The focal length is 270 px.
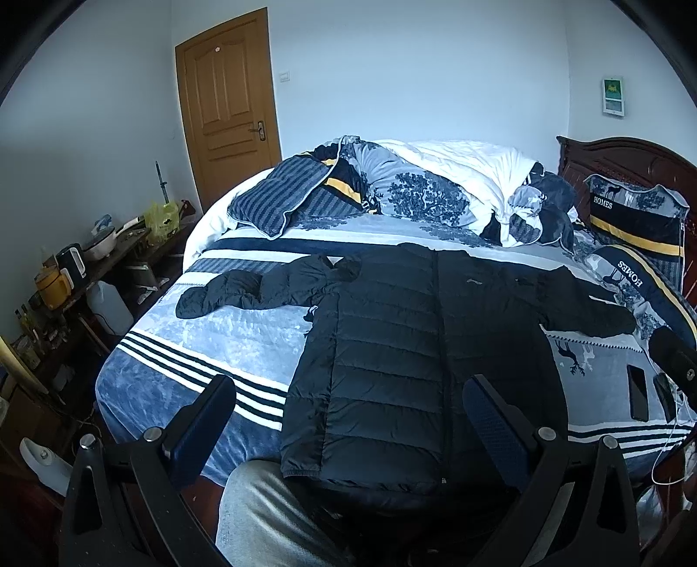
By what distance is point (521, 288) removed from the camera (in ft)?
2.053

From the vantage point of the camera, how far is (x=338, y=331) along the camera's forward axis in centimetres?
54.2

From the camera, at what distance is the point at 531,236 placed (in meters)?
0.849

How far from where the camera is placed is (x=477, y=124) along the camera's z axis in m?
1.566

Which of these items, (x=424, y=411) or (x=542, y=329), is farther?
(x=542, y=329)

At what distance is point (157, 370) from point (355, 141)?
1.211 metres

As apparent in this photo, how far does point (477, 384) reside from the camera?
0.098 m

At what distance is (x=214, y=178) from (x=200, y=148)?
356mm

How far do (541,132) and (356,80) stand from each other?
155.9cm

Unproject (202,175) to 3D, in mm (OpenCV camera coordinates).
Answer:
(-1447, -1247, 2195)

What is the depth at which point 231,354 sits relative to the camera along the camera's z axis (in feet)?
1.801

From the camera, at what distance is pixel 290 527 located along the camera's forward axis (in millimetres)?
260

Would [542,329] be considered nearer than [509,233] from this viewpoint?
Yes

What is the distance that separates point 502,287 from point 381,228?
52.6 cm

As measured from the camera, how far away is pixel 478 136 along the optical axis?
162.5cm

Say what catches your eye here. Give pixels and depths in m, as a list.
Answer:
- bed [174, 349]: 0.558 m

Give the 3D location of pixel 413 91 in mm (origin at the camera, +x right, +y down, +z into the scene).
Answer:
(502, -1567, 1519)

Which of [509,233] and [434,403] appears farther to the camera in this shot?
[509,233]
